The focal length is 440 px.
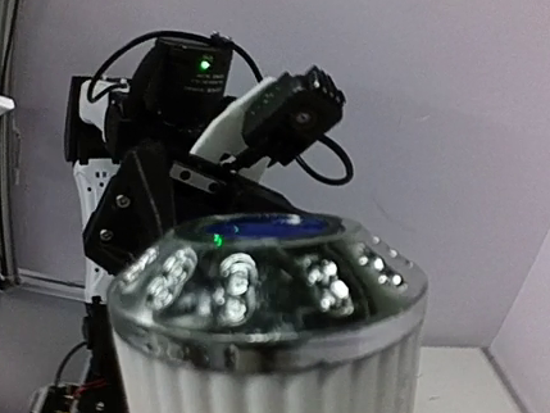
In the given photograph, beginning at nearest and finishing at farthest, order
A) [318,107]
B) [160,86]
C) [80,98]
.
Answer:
[318,107], [160,86], [80,98]

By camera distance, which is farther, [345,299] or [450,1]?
[450,1]

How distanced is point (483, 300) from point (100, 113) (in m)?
0.838

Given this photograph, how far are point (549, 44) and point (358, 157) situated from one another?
42.8 centimetres

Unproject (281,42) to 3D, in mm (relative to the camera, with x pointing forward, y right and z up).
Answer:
(643, 8, 249)

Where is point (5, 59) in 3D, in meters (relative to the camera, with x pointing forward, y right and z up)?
(0.576, -0.420, 0.228)

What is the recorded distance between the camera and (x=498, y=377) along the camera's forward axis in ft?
2.683

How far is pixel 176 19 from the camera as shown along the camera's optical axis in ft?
2.019

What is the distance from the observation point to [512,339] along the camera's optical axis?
0.877m

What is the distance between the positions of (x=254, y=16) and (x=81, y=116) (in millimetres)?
292

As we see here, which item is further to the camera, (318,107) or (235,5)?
(235,5)

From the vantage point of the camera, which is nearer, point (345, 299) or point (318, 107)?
point (345, 299)

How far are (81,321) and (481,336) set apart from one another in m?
0.860

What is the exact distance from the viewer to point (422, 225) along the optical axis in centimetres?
79.4

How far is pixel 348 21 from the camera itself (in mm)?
637

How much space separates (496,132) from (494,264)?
28.9 cm

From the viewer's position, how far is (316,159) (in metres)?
0.729

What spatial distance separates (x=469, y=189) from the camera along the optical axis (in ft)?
2.538

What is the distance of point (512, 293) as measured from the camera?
884 mm

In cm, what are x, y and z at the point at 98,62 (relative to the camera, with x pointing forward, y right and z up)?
(62.9, -27.7, 22.4)

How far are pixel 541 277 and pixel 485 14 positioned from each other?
0.563 m

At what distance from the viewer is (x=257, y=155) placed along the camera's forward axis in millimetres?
250

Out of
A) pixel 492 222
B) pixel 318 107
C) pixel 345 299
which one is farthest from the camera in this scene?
pixel 492 222
